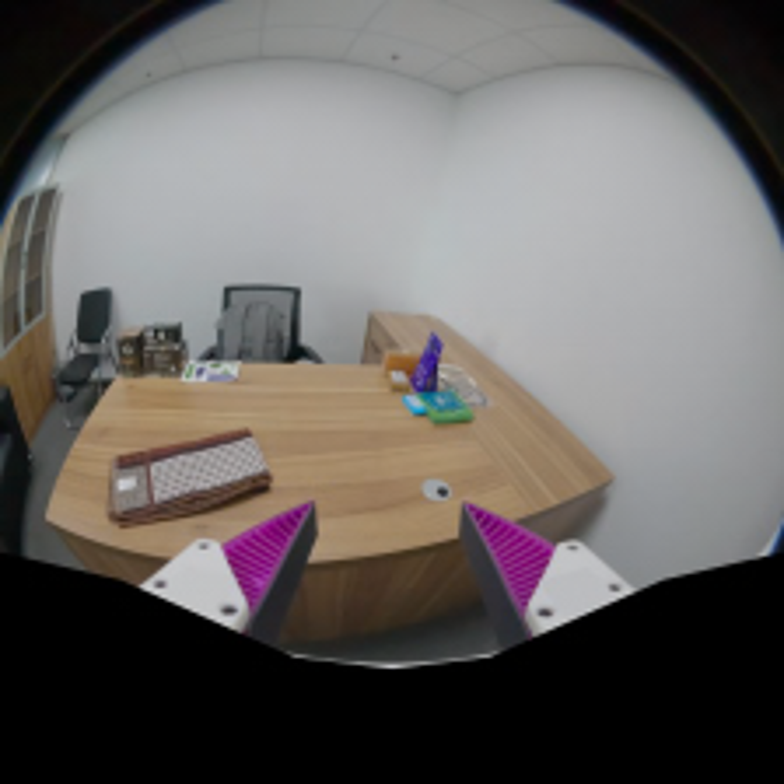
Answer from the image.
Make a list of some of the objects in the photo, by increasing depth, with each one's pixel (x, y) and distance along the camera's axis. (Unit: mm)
brown checkered mat: [187, 477], 484 mm
brown box: [169, 358], 753 mm
colorful paper booklet: [197, 369], 856 mm
green packet: [446, 407], 922 mm
purple bag: [425, 376], 981 mm
orange box: [393, 358], 1068 mm
clear plastic bag: [449, 379], 1160 mm
gray backpack: [253, 330], 1279 mm
black chair: [239, 302], 1343 mm

